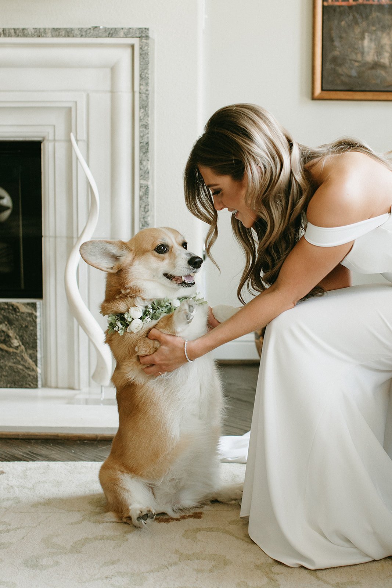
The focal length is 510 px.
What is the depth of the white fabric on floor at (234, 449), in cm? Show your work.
Edge pixels: (245, 433), (245, 463)
True size ≈ 11.0 cm
Apparent size = 463 - 433 = 30 px
Depth = focal length × true size / apparent size = 510 × 11.0 / 30 = 187.0 cm
